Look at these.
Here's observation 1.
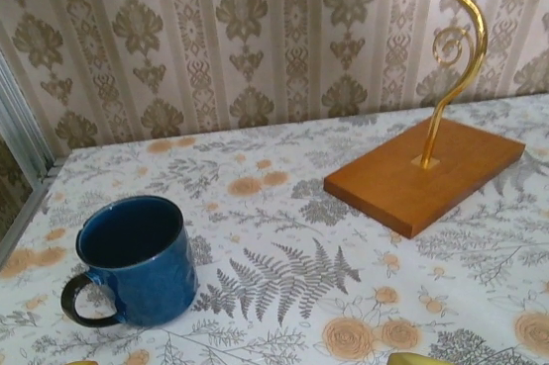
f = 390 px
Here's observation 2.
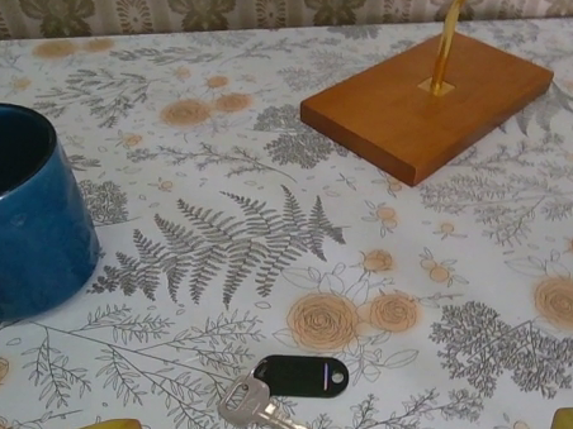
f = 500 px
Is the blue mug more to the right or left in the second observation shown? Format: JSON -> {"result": "left"}
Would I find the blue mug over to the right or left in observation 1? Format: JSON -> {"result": "left"}
